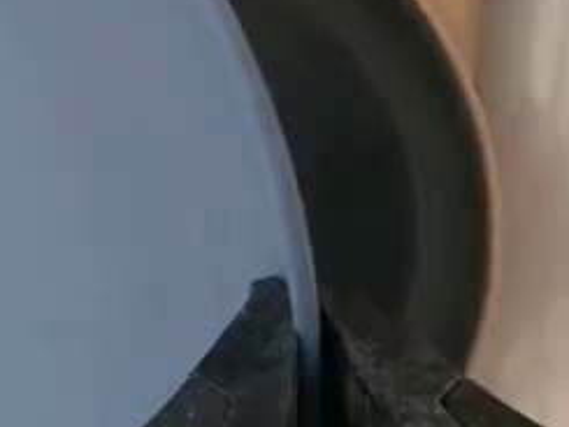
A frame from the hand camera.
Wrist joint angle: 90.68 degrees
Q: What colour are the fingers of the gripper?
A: Black or dark grey
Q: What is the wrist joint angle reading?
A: 90.68 degrees
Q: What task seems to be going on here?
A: The gripper seems to be picking up or putting down a pale blue plate next to a dark round dish.
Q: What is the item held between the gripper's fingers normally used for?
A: It is normally used for serving or holding food.
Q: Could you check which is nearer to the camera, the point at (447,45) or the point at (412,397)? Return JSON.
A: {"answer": "point at (412,397)"}
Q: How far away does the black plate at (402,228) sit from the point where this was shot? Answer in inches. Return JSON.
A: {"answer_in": 8.4}
